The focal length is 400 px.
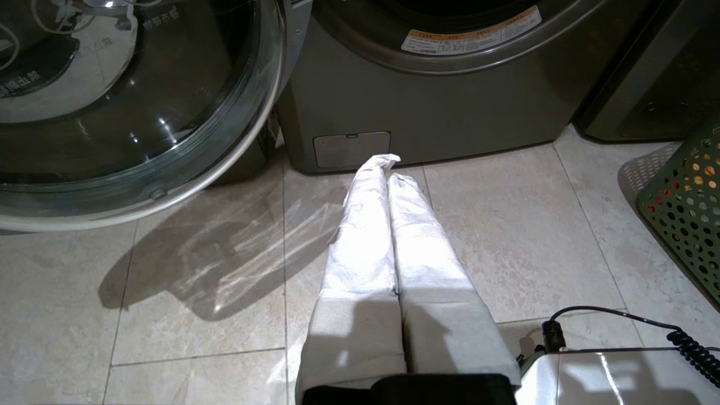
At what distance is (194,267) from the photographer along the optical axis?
834 millimetres

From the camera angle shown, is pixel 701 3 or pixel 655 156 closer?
pixel 701 3

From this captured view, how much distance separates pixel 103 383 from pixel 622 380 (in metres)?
0.843

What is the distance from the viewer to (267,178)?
3.083 feet

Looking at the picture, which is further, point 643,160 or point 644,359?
point 643,160

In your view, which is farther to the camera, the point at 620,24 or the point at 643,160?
the point at 643,160

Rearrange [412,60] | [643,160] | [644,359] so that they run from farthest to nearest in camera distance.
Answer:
[643,160]
[412,60]
[644,359]

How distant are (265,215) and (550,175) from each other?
67.1cm

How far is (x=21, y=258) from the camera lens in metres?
0.865

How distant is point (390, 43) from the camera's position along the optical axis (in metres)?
0.667

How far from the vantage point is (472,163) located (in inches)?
38.07

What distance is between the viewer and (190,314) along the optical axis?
78.6cm

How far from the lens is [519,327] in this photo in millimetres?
772

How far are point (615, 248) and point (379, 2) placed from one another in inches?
27.47

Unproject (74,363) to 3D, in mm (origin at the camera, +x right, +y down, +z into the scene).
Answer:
(-548, 310, 745)

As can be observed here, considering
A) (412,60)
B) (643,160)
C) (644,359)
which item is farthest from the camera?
(643,160)

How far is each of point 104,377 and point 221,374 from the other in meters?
0.225

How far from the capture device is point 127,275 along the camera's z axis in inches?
32.73

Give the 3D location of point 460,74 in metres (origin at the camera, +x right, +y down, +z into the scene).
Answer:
(0.181, -0.231, 0.724)

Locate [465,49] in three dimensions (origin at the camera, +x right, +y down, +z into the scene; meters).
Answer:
(0.186, -0.269, 0.704)

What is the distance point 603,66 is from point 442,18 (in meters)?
0.363

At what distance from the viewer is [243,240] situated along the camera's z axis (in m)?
0.864

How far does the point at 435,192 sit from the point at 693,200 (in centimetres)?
47.5
